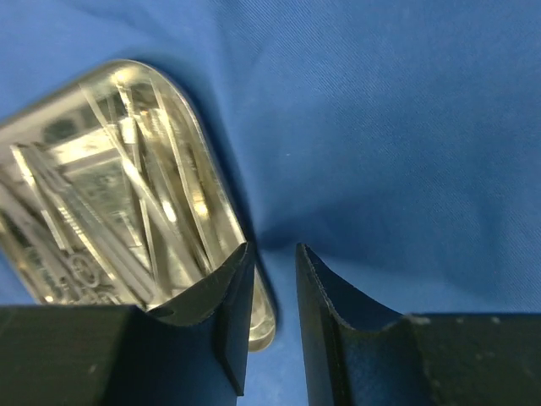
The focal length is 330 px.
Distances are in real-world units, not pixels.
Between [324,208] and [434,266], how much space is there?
49mm

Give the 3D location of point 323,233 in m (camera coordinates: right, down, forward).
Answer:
(0.020, 0.011, 0.145)

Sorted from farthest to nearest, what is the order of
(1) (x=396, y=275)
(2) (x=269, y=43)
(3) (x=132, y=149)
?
(3) (x=132, y=149)
(1) (x=396, y=275)
(2) (x=269, y=43)

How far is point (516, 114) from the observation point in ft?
0.322

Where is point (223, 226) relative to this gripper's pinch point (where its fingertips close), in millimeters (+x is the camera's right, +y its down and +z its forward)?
(-24, -9, 10)

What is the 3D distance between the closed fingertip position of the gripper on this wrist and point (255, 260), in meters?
0.023

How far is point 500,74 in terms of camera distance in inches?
3.77

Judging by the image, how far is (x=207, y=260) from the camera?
0.562 feet

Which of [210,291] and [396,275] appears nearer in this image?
[210,291]

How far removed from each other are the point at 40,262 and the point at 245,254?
0.208 meters

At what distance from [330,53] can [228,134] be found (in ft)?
0.177

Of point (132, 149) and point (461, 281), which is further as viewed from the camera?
point (132, 149)

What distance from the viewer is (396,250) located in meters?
0.134

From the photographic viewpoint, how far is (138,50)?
0.143 m

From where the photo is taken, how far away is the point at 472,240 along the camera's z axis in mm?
120

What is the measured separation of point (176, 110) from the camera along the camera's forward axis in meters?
0.144

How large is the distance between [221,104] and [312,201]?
2.18 inches

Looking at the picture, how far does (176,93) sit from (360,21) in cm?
7.8

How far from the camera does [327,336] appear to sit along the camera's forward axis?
6.2 centimetres

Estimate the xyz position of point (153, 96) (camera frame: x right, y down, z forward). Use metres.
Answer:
(-0.055, -0.049, 0.146)

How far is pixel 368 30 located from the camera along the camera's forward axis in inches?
4.10

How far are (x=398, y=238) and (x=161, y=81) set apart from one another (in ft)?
0.385

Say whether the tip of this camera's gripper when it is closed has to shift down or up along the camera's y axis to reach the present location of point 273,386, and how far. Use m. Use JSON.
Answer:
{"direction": "down", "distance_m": 0.096}

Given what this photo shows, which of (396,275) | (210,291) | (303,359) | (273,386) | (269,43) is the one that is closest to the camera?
(210,291)

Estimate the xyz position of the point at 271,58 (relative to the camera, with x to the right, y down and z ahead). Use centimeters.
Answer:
(-0.2, -5.4, 12.1)

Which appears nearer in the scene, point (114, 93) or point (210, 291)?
point (210, 291)

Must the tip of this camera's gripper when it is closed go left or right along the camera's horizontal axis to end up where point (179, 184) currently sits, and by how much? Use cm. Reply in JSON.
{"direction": "left", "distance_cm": 4.5}
